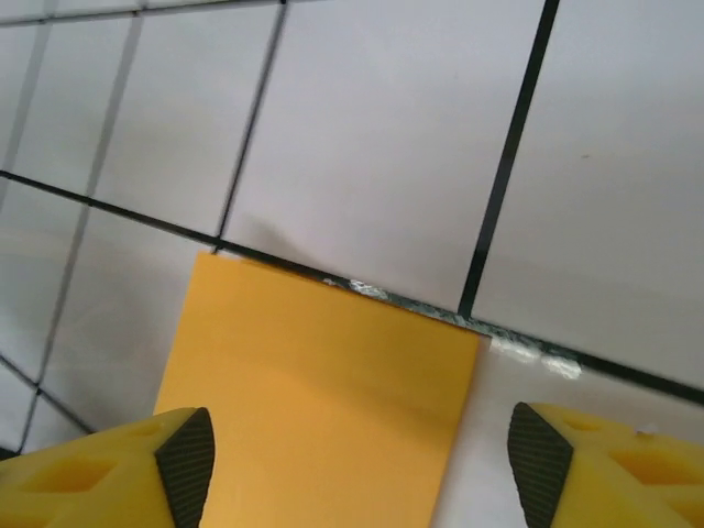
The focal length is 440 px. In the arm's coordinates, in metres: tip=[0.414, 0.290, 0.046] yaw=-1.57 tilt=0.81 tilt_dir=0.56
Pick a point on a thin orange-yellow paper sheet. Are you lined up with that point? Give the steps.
Thin orange-yellow paper sheet: at (331, 387)
Where the gripper would land if it went straight down: (414, 412)
Error right in the picture ≈ -0.024 m
Error up in the picture ≈ 0.006 m
Picture right, in the arm's axes = (cos(yaw), sin(yaw)) = (cos(-1.57), sin(-1.57)) = (0.001, -1.000)
Picture up, in the arm's axes = (-sin(yaw), cos(yaw)) = (1.000, 0.001)
Move = error right × picture right + error up × picture up = -0.024 × (0.001, -1.000) + 0.006 × (1.000, 0.001) = (0.006, 0.024) m
Goal = tip + move = (0.414, 0.290) + (0.006, 0.024) = (0.420, 0.314) m
Distance to move = √(0.006² + 0.024²) = 0.025 m
Lined up (within 0.02 m)? 0.025 ≥ 0.02, so no
